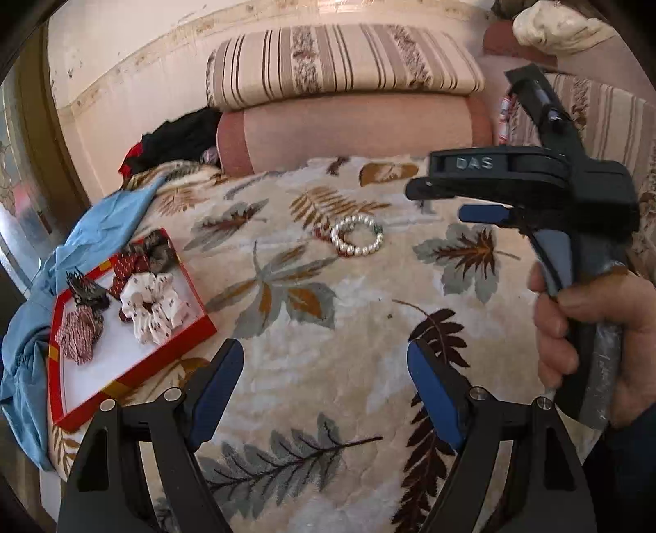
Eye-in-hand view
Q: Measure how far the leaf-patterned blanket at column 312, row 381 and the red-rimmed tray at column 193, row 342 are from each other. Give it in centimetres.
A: 13.0 cm
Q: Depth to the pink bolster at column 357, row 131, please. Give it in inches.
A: 22.2 in
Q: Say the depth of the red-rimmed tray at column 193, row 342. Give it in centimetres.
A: 22.8 cm
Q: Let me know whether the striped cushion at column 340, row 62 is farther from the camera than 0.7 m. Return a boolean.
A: false
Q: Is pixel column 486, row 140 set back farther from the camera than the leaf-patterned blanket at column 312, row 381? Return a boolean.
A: true
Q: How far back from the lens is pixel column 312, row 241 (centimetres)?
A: 34.3 cm
